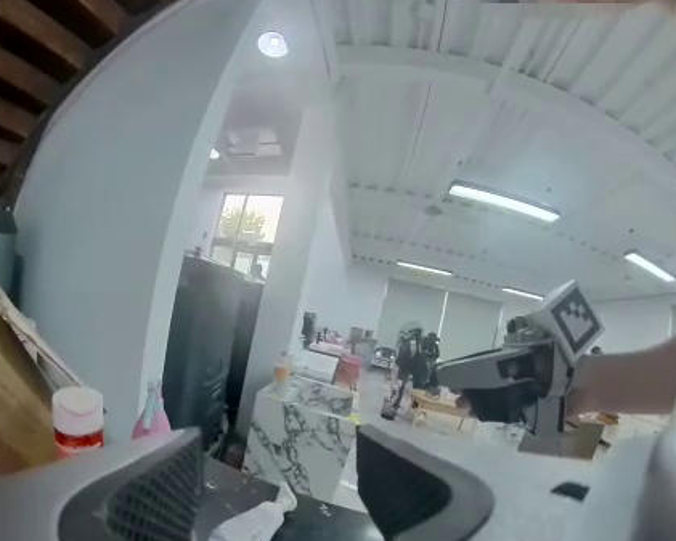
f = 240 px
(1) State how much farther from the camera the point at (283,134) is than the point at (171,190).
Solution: approximately 2.12 m
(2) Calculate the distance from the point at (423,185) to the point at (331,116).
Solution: approximately 1.73 m
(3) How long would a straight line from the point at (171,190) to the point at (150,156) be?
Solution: approximately 0.21 m
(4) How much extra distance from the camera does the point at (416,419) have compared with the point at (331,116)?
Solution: approximately 1.28 m
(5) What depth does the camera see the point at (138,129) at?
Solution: approximately 0.70 m
